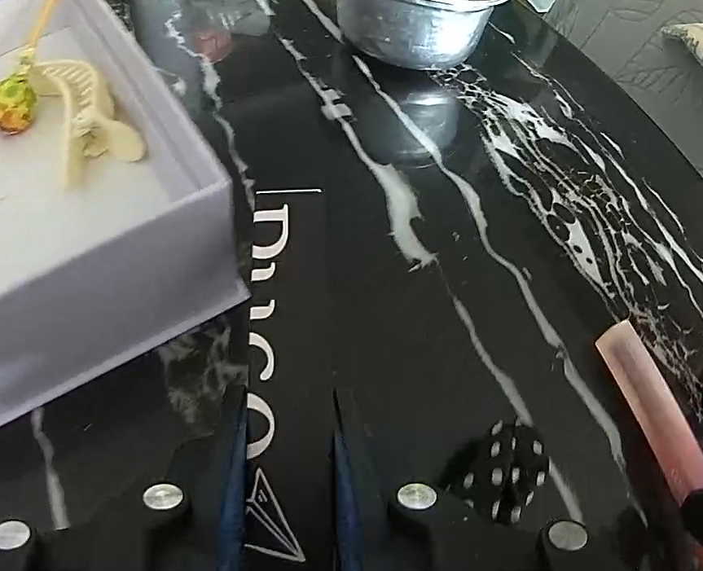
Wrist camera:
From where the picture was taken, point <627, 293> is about 19.4 centimetres away.
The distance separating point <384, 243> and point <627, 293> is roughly 11.1 centimetres.
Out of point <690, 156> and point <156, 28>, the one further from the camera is point <690, 156>.
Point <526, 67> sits 27.3 centimetres from the camera.
